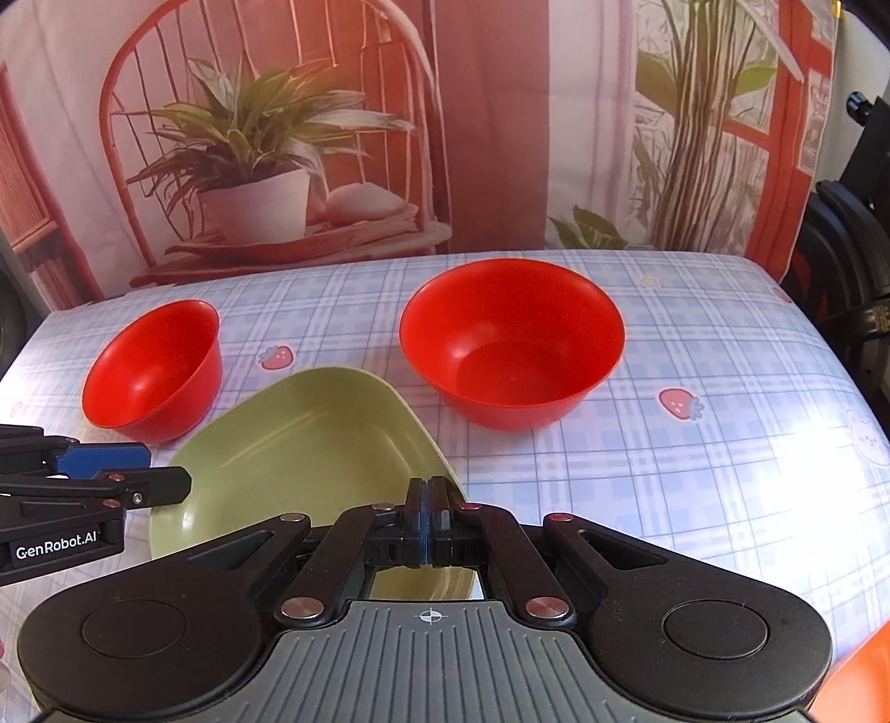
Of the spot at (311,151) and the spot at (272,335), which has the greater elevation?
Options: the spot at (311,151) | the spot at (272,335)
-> the spot at (311,151)
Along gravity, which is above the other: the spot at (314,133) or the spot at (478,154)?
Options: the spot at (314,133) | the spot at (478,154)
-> the spot at (314,133)
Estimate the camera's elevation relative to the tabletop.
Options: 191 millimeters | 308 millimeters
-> 191 millimeters
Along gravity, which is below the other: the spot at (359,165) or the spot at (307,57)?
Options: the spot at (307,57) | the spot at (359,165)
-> the spot at (359,165)
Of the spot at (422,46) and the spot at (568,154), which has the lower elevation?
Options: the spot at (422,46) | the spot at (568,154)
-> the spot at (568,154)
